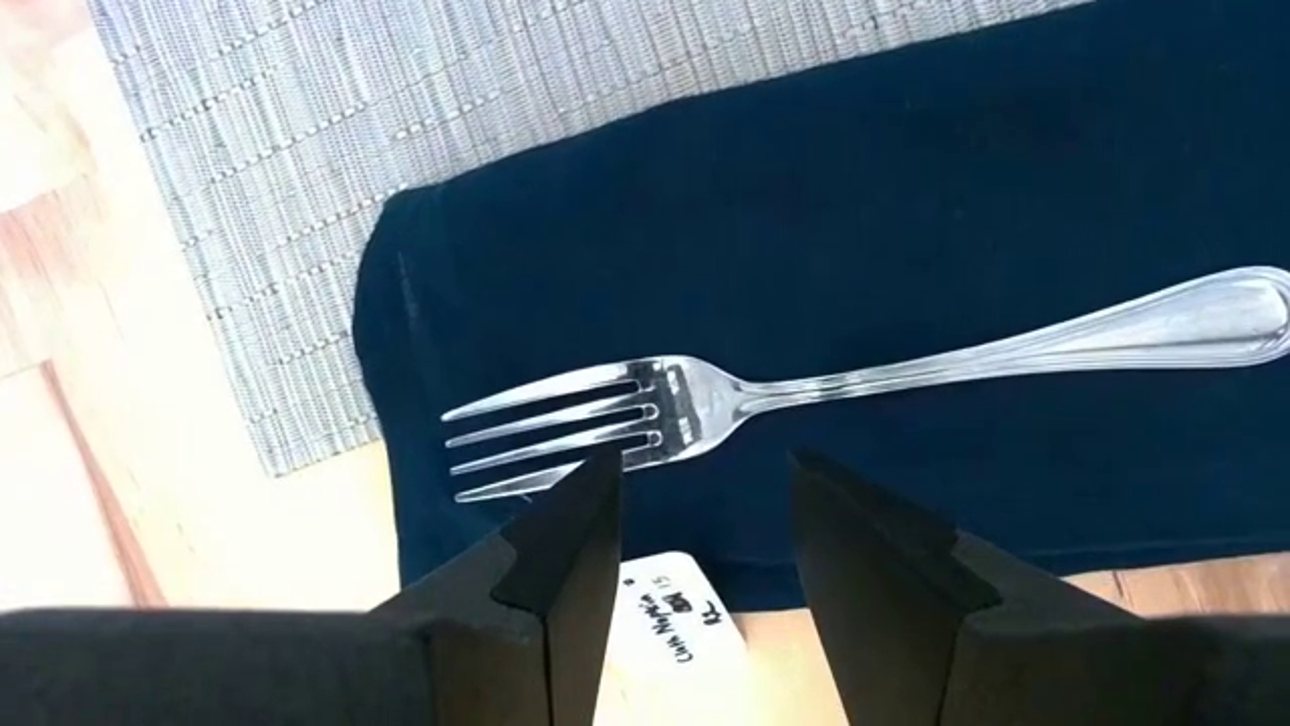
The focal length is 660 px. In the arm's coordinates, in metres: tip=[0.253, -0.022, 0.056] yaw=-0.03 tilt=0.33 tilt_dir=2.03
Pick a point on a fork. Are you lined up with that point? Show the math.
Fork: pixel (809, 388)
Spot straight below the gripper: (727, 432)
Offset right in the picture ≈ 0.020 m
Offset up in the picture ≈ 0.012 m
Picture right, in the arm's axes = (cos(yaw), sin(yaw)) = (cos(-0.03), sin(-0.03)) = (1.000, -0.030)
Picture up, in the arm's axes = (-sin(yaw), cos(yaw)) = (0.030, 1.000)
Move = offset right * picture right + offset up * picture up = 0.020 * (1.000, -0.030) + 0.012 * (0.030, 1.000) = (0.020, 0.011) m
Target = tip + move = (0.253, -0.022) + (0.020, 0.011) = (0.273, -0.011) m
Length of the move = sqrt(0.020^2 + 0.011^2) = 0.023 m
Lined up (within 0.02 m)? 0.023 >= 0.02, so no
